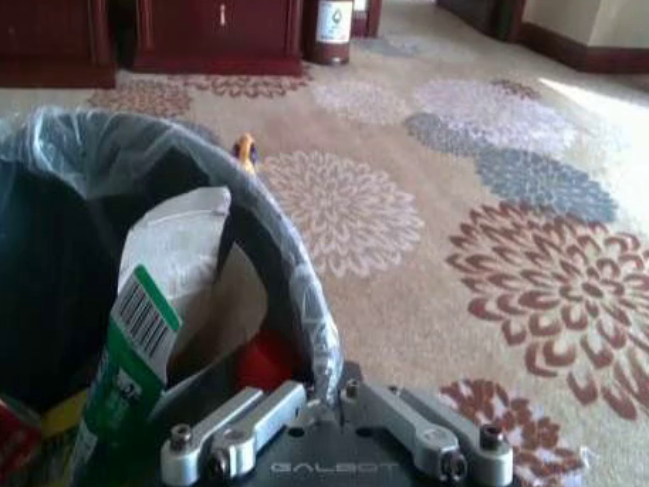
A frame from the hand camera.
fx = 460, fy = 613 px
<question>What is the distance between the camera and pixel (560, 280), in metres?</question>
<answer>~0.976 m</answer>
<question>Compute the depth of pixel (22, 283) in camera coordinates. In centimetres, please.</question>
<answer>~23.4 cm</answer>
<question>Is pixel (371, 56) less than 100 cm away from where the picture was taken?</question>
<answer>no</answer>
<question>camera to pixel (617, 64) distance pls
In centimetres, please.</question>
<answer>~241.5 cm</answer>
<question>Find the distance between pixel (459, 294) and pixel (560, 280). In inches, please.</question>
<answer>~9.6 in</answer>
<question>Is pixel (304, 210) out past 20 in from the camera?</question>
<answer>yes</answer>
